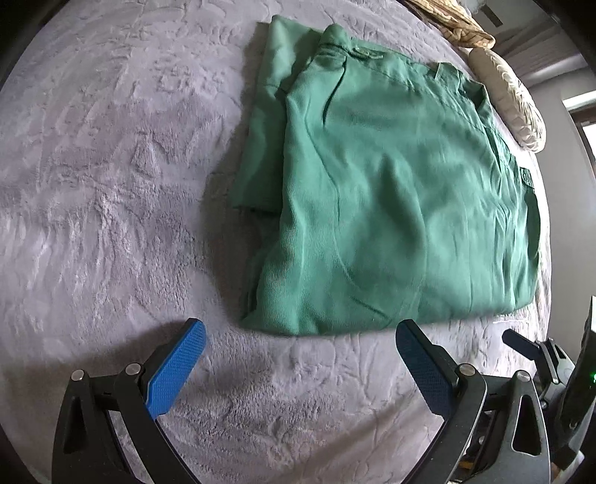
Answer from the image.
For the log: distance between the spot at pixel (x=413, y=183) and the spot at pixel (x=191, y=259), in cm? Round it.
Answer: 18 centimeters
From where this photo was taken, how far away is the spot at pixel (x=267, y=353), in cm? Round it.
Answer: 14 centimeters
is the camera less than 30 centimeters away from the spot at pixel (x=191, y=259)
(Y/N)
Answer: Y
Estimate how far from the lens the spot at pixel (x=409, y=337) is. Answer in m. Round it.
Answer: 0.10 meters
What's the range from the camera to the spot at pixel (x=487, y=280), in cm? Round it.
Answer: 19 centimeters
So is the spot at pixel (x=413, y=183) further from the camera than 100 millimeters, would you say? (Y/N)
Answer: Y
